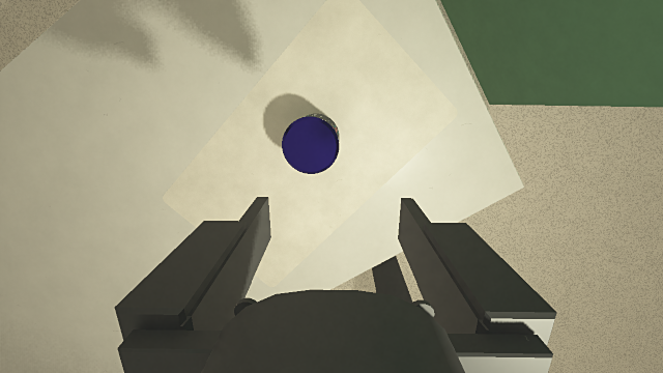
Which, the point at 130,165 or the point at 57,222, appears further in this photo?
the point at 57,222

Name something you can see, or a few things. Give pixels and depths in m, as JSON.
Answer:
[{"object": "can", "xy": [311, 143], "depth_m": 0.366}]

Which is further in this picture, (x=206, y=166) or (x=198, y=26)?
(x=206, y=166)

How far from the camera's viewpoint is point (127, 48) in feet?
1.45

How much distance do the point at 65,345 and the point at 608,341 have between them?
1976 millimetres

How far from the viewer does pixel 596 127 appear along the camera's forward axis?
3.447ft

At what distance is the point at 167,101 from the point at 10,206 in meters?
0.37

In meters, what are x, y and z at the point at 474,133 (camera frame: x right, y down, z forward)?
(0.231, -0.086, 0.465)

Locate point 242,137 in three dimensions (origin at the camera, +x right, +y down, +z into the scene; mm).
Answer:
(-146, -81, 476)

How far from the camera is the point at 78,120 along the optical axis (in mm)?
476

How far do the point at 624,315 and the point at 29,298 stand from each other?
2.04m

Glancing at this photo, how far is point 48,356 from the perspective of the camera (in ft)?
2.03

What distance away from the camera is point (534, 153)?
3.552 feet

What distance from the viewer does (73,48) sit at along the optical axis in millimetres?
445

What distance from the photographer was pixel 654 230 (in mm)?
1155

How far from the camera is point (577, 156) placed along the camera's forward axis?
1082 mm

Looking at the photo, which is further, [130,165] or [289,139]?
[130,165]

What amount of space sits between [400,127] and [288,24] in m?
0.23
